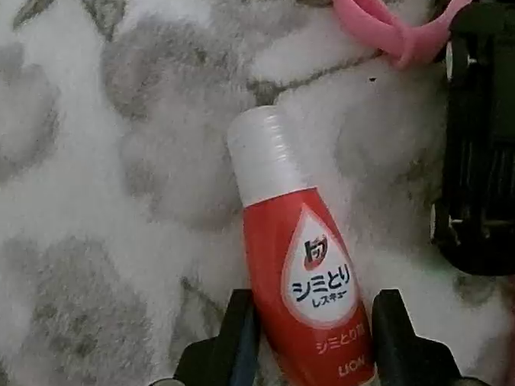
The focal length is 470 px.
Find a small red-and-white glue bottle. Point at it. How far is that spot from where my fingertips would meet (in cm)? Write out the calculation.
Where the fingertips would meet: pixel (310, 306), depth ≈ 13.1 cm
Small red-and-white glue bottle: pixel (302, 274), depth ≈ 11.0 cm
Forward = object depth - fingertip depth = 11.0 - 13.1 = -2.1 cm
Right of the fingertips ≈ -0.2 cm
Down from the fingertips ≈ -1.3 cm
Total distance = √(forward² + right² + down²) = √((-2.1)² + (-0.2)² + (-1.3)²) = 2.5 cm
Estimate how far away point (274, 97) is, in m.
0.132
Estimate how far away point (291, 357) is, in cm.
11.1
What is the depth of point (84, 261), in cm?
12.1
